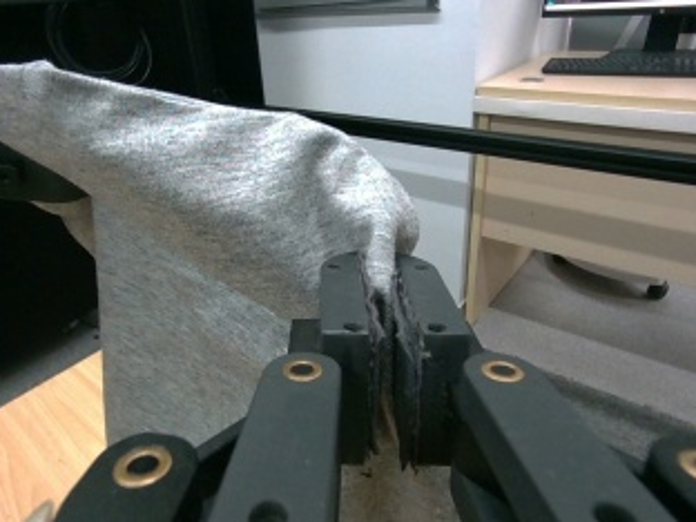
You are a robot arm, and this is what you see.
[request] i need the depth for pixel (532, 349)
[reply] I'd say 1.44 m.
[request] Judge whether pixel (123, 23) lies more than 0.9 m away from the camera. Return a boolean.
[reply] true
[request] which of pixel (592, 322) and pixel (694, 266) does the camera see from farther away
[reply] Pixel (592, 322).
